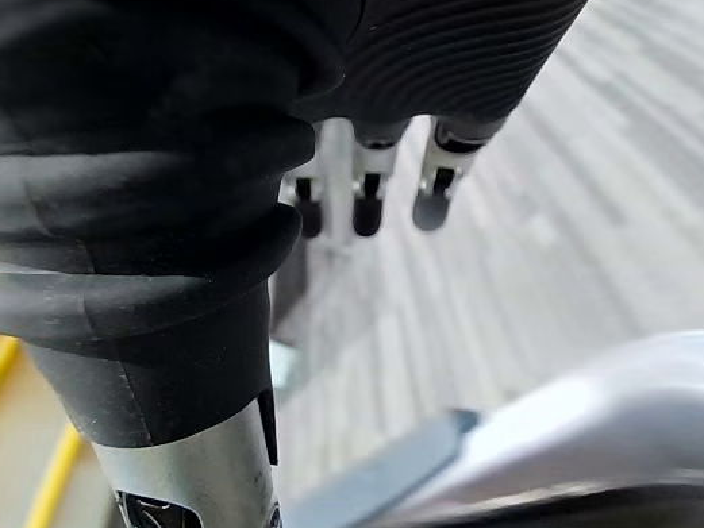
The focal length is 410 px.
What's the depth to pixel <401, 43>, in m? 0.076
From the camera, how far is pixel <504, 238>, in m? 0.910
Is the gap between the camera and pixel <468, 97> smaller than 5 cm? No.
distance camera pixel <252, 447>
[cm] 7.2
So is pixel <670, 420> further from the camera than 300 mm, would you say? No.
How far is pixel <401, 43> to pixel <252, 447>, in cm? 7.7
